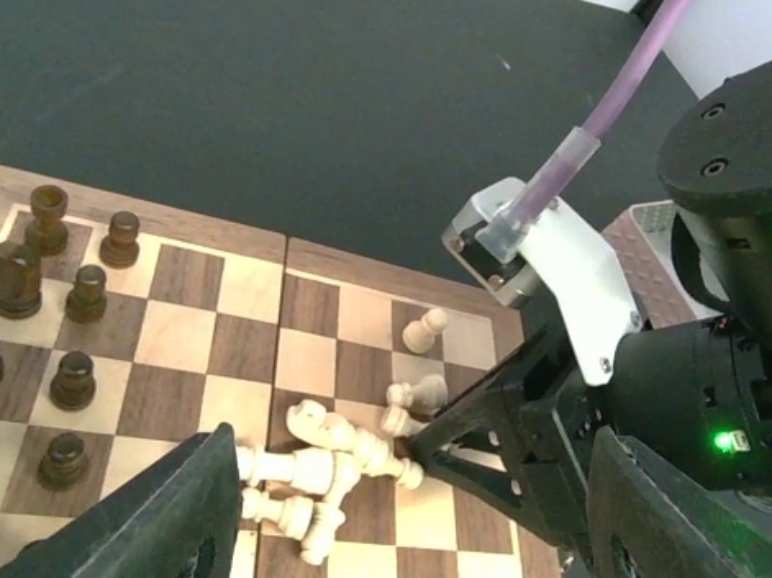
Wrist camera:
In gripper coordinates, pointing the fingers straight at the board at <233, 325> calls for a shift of 8.4 centimeters to the left and 8.5 centimeters down.
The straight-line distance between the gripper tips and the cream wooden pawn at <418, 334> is 22.6 centimeters.
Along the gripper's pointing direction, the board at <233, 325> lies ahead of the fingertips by 17.3 centimeters.
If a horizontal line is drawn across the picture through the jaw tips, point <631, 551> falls below it.
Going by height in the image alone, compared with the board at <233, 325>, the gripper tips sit lower.
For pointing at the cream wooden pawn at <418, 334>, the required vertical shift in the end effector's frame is down.
